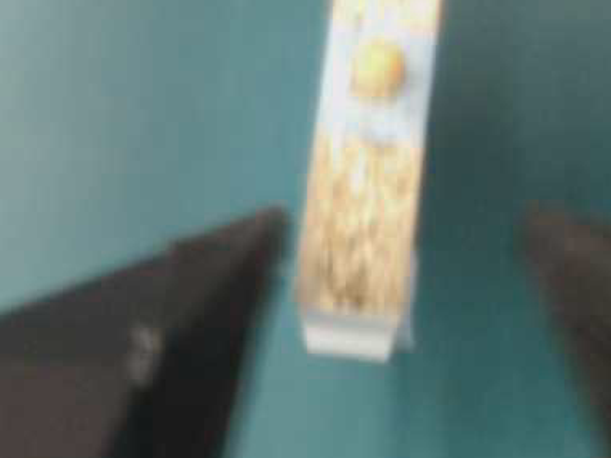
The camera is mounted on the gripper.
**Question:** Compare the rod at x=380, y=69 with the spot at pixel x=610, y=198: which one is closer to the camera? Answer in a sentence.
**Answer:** In the depth comparison of the rod at x=380, y=69 and the spot at pixel x=610, y=198, the closer one is the rod at x=380, y=69.

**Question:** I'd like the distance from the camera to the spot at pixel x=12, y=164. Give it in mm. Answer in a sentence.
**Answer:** Measured from the camera, the spot at pixel x=12, y=164 is 197 millimetres away.

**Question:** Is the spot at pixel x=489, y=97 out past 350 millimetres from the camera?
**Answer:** nope

